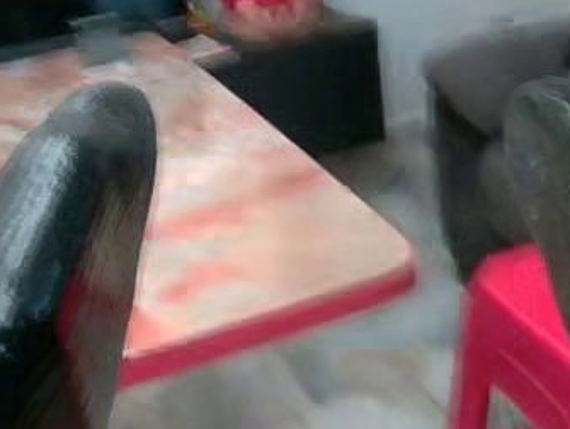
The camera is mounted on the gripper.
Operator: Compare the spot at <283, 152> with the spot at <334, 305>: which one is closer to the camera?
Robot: the spot at <334, 305>
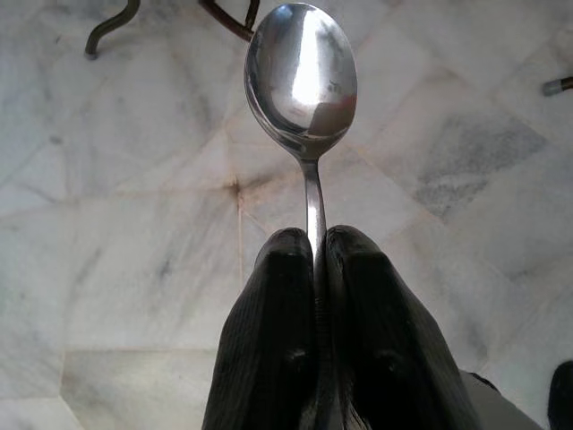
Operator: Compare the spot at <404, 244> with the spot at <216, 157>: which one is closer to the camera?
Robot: the spot at <404, 244>
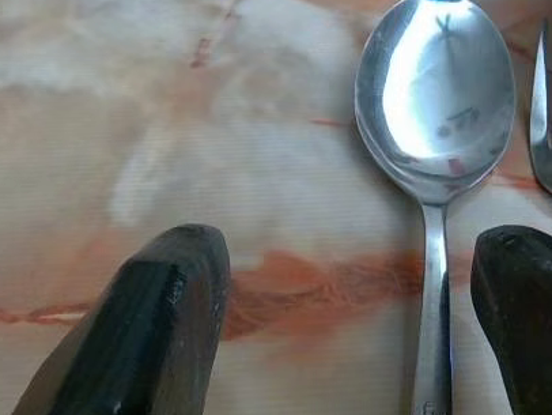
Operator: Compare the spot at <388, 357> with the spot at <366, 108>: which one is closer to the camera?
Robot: the spot at <388, 357>
